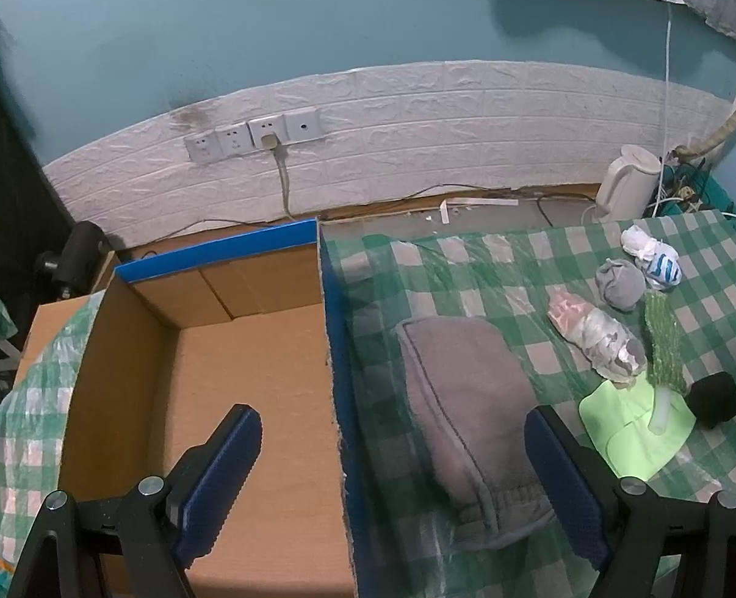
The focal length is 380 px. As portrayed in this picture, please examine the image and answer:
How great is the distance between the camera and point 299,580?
9.14 inches

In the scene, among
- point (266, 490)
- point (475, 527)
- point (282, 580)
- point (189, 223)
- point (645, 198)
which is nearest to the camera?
point (475, 527)

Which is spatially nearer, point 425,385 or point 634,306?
point 425,385

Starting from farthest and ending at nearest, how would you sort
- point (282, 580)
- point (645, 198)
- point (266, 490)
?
1. point (645, 198)
2. point (266, 490)
3. point (282, 580)

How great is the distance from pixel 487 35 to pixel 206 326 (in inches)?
30.53

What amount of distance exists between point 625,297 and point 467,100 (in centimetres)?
63.8

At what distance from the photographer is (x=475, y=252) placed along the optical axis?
1.306ft

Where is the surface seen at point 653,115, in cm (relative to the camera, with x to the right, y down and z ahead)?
(80.9, -53.6, 74.3)

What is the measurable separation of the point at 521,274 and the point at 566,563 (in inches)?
11.68

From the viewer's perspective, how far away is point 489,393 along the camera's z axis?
0.266m

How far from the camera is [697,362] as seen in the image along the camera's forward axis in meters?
0.304

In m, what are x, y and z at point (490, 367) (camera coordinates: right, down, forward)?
(0.097, 0.054, 0.283)

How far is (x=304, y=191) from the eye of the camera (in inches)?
37.37

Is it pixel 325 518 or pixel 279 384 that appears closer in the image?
pixel 325 518

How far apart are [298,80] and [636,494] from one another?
858 millimetres

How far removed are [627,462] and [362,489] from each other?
23.1 centimetres

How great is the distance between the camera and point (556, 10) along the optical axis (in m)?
0.559

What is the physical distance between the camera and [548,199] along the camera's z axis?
992 millimetres

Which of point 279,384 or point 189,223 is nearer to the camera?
point 279,384

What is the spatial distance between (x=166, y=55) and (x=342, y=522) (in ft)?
2.924

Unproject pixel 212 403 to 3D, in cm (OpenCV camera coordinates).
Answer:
(-15.6, 10.3, 34.2)

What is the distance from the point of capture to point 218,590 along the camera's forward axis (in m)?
0.229

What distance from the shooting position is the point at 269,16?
57.8 cm
